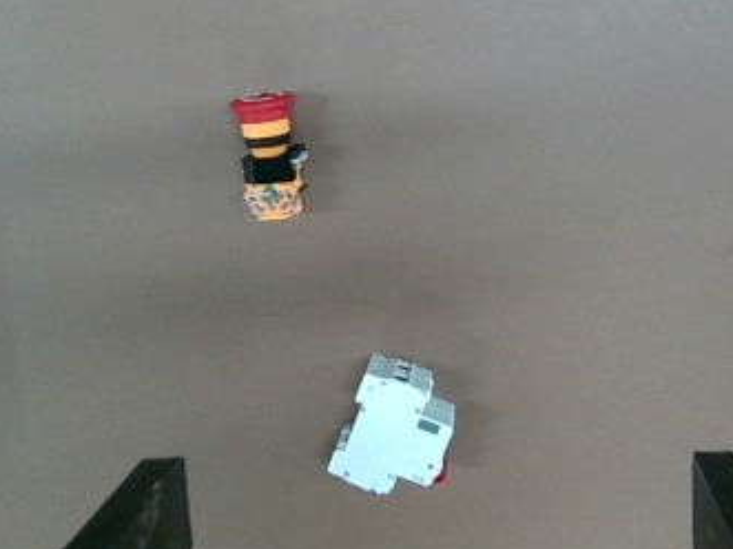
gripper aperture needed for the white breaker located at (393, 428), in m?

approximately 0.062 m

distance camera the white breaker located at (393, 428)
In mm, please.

approximately 546 mm

